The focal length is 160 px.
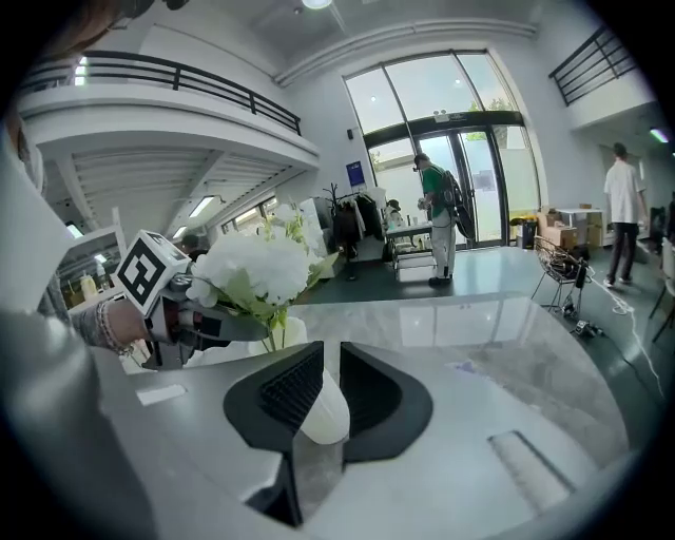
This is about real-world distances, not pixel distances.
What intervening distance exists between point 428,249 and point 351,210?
1.457 meters

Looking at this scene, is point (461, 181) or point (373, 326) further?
point (461, 181)

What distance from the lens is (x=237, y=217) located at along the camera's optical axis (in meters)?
4.618

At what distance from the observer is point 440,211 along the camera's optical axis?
1.668m

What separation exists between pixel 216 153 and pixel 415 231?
300.7cm

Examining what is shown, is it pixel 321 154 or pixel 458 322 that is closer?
pixel 458 322

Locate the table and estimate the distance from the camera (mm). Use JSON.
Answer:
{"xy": [412, 229], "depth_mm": 2110}

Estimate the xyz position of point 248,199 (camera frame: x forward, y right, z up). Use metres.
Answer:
(3.984, -2.418, 1.818)

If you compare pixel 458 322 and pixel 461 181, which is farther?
pixel 461 181

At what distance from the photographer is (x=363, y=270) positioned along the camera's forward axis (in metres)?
3.212

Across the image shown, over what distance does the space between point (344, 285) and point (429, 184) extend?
200.8 cm

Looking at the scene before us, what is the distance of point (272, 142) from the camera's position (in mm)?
1948

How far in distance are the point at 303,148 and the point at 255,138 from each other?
1.116 m

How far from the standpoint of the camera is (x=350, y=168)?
2880 mm

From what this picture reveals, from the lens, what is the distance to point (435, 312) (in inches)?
17.85

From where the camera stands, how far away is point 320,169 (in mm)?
3108

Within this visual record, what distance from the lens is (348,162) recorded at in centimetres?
286.8

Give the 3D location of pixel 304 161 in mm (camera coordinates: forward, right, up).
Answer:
(2655, -566, 1920)
